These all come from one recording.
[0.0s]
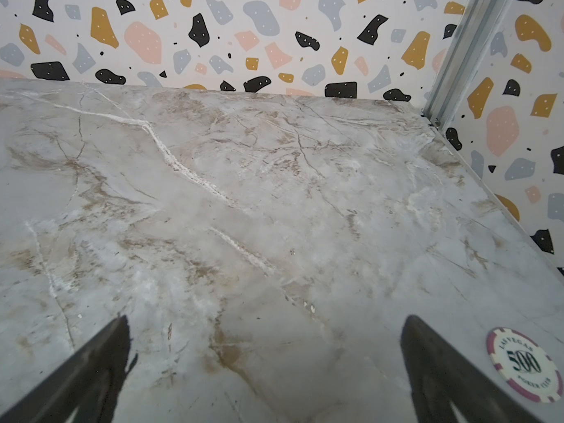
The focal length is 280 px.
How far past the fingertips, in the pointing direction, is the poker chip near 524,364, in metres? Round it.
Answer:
Roughly 0.05 metres.
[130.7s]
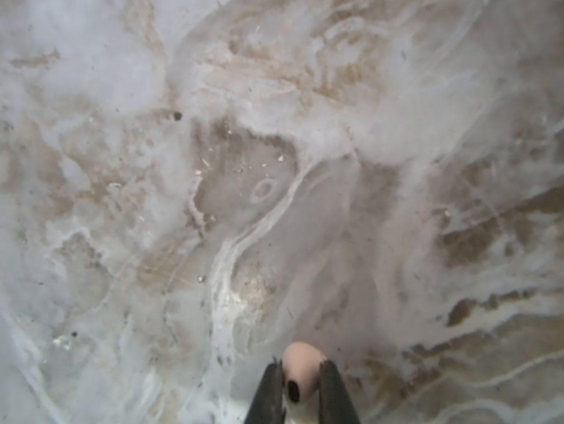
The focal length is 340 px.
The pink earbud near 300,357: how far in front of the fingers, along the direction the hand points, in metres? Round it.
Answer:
About 0.01 metres along the axis.
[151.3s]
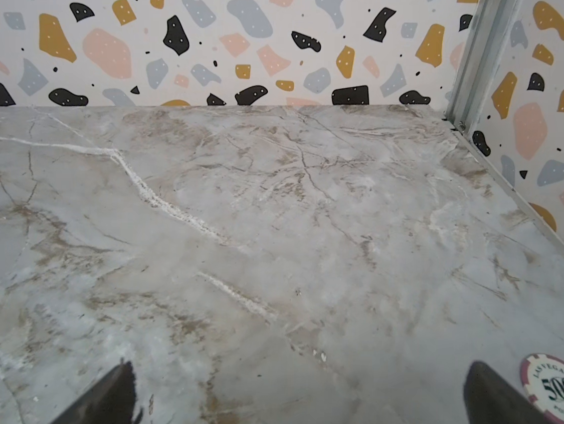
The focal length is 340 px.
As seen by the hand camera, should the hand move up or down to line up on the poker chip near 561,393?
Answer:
Should be down.
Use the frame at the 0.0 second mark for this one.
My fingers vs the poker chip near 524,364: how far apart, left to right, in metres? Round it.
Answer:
It's 0.17 metres to the right.
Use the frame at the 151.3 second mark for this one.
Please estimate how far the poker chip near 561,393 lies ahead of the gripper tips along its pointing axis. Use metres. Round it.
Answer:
Roughly 0.06 metres.
